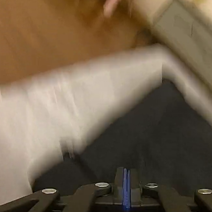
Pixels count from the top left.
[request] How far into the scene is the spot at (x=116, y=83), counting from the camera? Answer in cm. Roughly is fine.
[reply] Somewhere near 32 centimetres.
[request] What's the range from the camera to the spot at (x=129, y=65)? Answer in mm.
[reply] Maybe 364 millimetres.
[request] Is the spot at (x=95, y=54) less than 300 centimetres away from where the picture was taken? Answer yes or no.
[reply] yes
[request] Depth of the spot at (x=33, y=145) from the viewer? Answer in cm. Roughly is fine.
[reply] The camera is 20 centimetres from the spot at (x=33, y=145).
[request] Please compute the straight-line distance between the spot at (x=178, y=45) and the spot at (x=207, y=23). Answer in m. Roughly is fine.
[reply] That's roughly 0.24 metres.
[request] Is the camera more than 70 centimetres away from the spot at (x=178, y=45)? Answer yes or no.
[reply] yes
